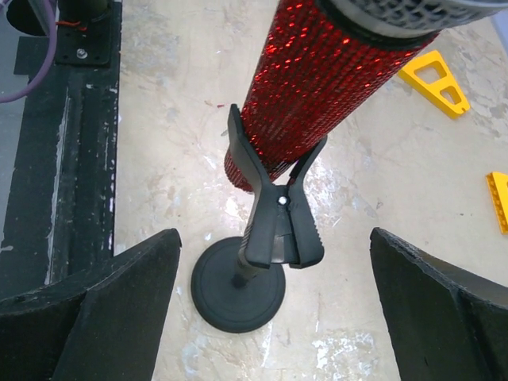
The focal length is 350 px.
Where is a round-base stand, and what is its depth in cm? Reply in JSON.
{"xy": [236, 309], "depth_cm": 38.2}
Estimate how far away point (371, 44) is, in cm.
8.3
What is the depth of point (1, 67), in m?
0.447
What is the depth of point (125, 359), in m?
0.095
